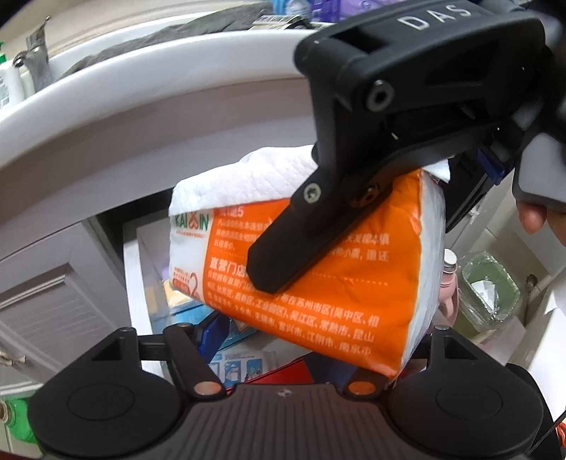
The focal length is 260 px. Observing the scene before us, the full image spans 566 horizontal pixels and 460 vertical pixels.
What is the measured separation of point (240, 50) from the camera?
14.2cm

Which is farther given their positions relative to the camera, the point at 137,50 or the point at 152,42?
the point at 152,42

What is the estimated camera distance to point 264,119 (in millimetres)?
206

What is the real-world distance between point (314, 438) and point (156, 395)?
4.0 cm

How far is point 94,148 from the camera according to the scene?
0.15 metres

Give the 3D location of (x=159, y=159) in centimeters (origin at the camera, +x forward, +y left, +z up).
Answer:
(19.2, 10.4, 7.4)

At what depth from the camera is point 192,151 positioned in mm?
202

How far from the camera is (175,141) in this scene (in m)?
0.19

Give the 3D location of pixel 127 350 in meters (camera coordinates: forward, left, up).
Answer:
(0.073, 0.053, -0.035)

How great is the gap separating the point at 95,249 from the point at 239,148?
17.8 centimetres

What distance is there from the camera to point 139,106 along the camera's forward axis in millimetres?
144

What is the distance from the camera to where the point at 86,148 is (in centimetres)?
14.6

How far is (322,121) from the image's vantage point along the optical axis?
51 mm

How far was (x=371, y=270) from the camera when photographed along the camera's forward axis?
0.259ft

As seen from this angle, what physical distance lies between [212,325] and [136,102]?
0.15 m

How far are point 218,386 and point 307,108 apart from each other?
0.740 feet

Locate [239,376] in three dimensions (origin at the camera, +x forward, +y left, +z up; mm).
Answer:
(240, 46, -128)

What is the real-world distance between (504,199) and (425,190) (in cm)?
95.5

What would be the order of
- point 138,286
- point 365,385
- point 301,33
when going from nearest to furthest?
point 365,385, point 301,33, point 138,286

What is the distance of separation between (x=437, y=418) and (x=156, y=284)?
29.9cm

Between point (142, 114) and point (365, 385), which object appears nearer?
point (365, 385)

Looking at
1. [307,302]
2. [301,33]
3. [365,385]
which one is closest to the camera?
[365,385]

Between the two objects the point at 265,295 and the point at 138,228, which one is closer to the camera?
the point at 265,295
